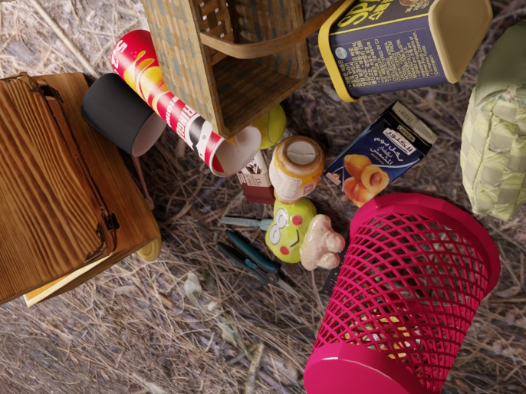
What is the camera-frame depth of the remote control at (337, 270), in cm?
95.3
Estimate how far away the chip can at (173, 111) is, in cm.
83.3
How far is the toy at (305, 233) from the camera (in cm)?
91.5
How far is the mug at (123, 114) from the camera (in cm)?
97.6
